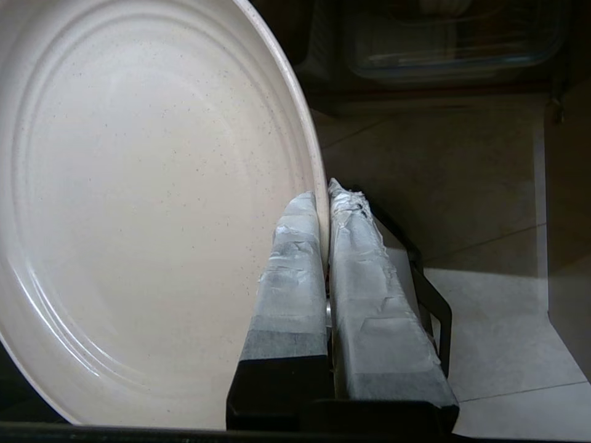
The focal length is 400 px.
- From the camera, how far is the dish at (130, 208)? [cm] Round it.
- approximately 19 cm
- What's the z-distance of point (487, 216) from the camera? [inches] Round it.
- approximately 33 in
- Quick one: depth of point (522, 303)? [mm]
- approximately 831 mm
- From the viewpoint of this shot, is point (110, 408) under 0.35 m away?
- yep
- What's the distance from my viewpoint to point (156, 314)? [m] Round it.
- approximately 0.19 m
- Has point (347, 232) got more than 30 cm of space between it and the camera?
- nope
